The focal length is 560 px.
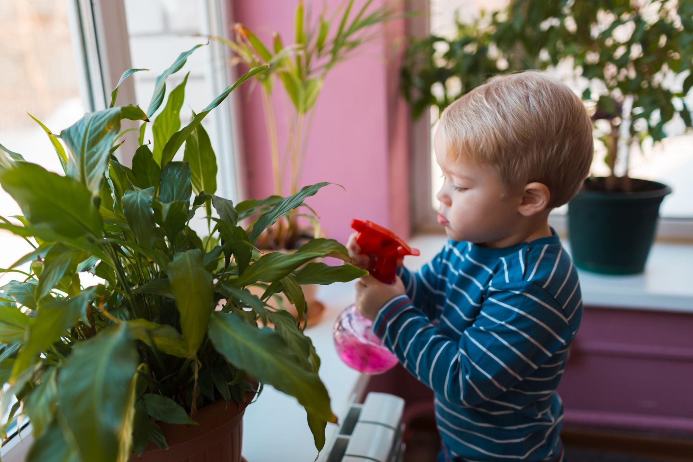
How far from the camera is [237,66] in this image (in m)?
1.61

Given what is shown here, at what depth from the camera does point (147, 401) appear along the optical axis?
58 cm

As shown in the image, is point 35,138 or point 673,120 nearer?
point 35,138

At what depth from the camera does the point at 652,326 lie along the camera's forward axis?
5.01ft

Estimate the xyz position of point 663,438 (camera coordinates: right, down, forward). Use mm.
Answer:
(909, 597, 1596)

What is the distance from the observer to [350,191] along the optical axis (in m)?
1.64

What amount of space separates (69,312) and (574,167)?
2.25ft

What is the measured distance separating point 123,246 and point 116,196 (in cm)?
9

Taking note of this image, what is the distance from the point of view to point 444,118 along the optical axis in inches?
33.8

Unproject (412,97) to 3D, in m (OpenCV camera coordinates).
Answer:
(0.21, -0.44, 1.82)

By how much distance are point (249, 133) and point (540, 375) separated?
110cm

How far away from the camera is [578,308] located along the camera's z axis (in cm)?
86

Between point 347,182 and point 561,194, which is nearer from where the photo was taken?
point 561,194

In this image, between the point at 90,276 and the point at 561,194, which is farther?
the point at 90,276

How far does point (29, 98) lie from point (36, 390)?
0.71 m

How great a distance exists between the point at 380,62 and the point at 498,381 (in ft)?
3.32

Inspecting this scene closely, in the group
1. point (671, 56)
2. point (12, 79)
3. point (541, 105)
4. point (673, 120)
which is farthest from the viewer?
point (673, 120)

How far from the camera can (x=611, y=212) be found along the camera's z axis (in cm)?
147

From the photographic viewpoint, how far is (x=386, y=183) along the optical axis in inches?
63.2

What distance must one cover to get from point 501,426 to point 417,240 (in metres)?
1.06

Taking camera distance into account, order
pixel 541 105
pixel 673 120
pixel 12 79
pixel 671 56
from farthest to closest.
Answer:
pixel 673 120, pixel 671 56, pixel 12 79, pixel 541 105

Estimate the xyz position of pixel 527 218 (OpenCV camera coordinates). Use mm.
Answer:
(277, -19, 849)

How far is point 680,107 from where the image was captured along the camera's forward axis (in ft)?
5.41
